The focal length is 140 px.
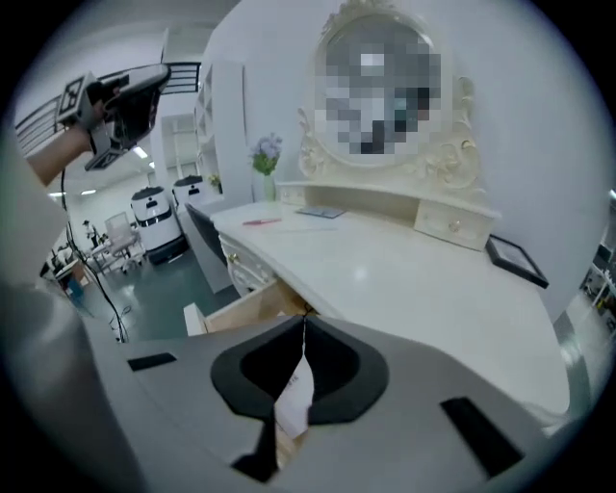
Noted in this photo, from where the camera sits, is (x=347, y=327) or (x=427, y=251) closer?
(x=347, y=327)

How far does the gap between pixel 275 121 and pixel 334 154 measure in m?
0.495

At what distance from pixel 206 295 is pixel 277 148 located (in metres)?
1.322

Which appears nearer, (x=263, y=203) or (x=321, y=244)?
(x=321, y=244)

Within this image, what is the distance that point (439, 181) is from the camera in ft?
0.975

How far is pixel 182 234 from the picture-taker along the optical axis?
1.798 metres

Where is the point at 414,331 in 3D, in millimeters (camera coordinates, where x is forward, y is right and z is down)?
(108, 100, 84)

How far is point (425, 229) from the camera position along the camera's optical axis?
11.12 inches

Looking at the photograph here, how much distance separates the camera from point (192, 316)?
0.524ft

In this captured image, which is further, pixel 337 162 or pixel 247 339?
pixel 337 162

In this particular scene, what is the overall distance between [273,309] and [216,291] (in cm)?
119.3

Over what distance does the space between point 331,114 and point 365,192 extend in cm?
33.2

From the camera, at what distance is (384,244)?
25.9cm

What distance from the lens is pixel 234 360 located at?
0.148 feet

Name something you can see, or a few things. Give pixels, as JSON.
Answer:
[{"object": "packet", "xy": [294, 400]}]

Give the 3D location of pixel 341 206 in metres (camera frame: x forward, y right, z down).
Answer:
(0.524, 0.119, -0.138)

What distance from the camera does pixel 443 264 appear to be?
0.190m

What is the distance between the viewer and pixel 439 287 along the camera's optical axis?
14.9 centimetres
